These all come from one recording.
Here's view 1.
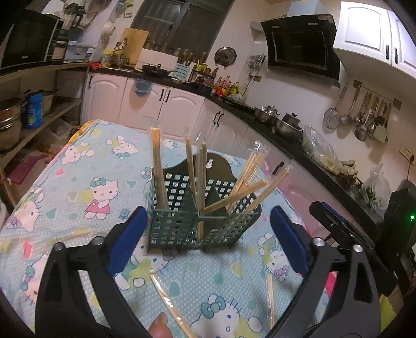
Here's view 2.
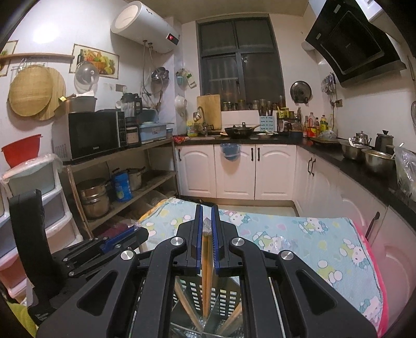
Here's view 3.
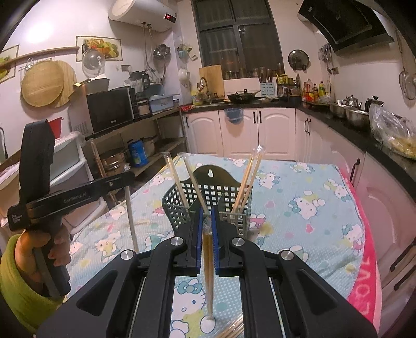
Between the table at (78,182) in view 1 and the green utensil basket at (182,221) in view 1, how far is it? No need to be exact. Around 0.26 metres.
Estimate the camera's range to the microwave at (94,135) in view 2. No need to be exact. Around 0.76 metres.
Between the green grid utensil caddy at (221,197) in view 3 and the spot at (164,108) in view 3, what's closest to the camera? The green grid utensil caddy at (221,197) in view 3.
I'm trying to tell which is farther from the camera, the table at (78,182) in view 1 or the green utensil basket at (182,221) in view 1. The table.
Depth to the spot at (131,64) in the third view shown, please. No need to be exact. Around 1.34 metres.
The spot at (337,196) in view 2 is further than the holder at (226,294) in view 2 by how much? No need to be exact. Around 0.41 metres.
